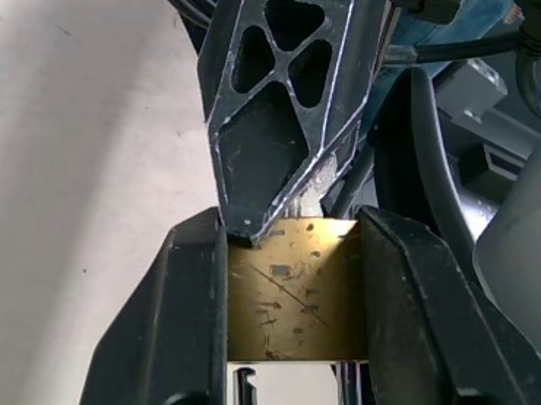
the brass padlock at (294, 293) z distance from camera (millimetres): 92
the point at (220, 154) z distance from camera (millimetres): 86
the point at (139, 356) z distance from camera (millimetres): 65
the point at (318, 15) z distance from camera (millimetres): 92
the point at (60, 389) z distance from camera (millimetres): 182
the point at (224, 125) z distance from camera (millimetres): 86
